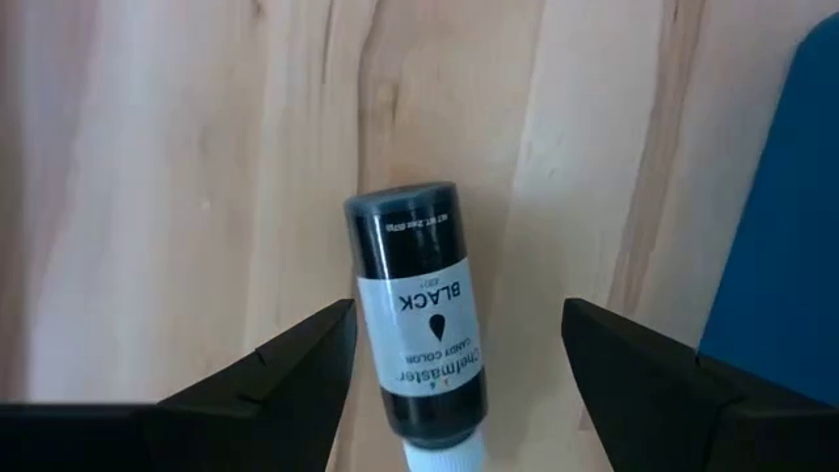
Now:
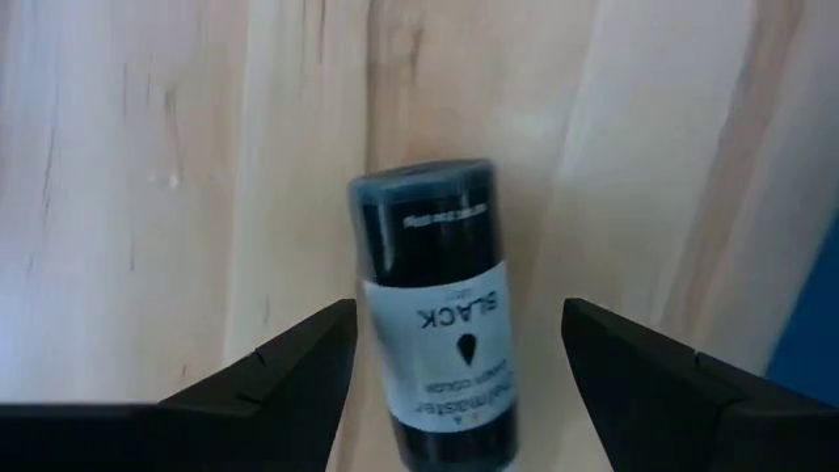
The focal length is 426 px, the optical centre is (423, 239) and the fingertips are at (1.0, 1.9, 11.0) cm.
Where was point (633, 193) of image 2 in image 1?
[575, 203]
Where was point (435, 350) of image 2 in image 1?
[413, 328]
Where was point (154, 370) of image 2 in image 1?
[184, 359]
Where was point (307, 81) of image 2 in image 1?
[311, 126]
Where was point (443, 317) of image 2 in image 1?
[418, 301]
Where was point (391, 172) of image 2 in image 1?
[377, 193]
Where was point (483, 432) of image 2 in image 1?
[453, 395]
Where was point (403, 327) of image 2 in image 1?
[387, 310]
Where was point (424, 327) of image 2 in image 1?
[403, 309]
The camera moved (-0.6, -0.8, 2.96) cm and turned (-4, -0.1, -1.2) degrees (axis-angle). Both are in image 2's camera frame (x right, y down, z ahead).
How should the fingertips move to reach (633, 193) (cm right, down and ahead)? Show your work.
In image 1: (575, 203)
Lens distortion: small
Without the rotation = (575, 203) rotated by (4, 0.1, 1.2) degrees = (578, 176)
Parallax in x = 578 − 633 = -55 px
Pixels from centre = 578 − 423 = 155 px
Depth = (focal length × move right − pixels from centre × move ahead) ÷ parallax = (426 × (-0.6) − 155 × 2.96) ÷ (-55) = (-255.6 − 458.8) ÷ (-55) = -714.4 ÷ (-55) = 13.0 cm
Right of the camera = (x − centre x) × depth ÷ focal length = (633 − 423) × 13.0 ÷ 426 = 6.4 cm
Down from the camera = (y − centre y) × depth ÷ focal length = (193 − 239) × 13.0 ÷ 426 = -1.4 cm
From the fingertips = (right, down, depth) − fingertips = (6.4, -1.4, 13.0) − (1.0, 1.9, 11.0) = (5.4, -3.3, 2.0) cm
Between the fingers? no
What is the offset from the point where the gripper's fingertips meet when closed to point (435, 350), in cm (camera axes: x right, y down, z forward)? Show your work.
In image 1: (413, 328)
Lens distortion: small
Without the rotation = (413, 328) rotated by (4, 0.1, 1.2) degrees = (412, 297)
Parallax in y = 297 − 350 = -53 px
Pixels from centre = 297 − 239 = 58 px
Depth = (focal length × move down − pixels from centre × move ahead) ÷ parallax = (426 × (-0.8) − 58 × 2.96) ÷ (-53) = (-340.8 − 171.68) ÷ (-53) = -512.48 ÷ (-53) = 9.7 cm
Right of the camera = (x − centre x) × depth ÷ focal length = (435 − 423) × 9.7 ÷ 426 = 0.3 cm
Down from the camera = (y − centre y) × depth ÷ focal length = (350 − 239) × 9.7 ÷ 426 = 2.5 cm
From the fingertips = (right, down, depth) − fingertips = (0.3, 2.5, 9.7) − (1.0, 1.9, 11.0) = (-0.7, 0.6, -1.3) cm
Between the fingers? yes
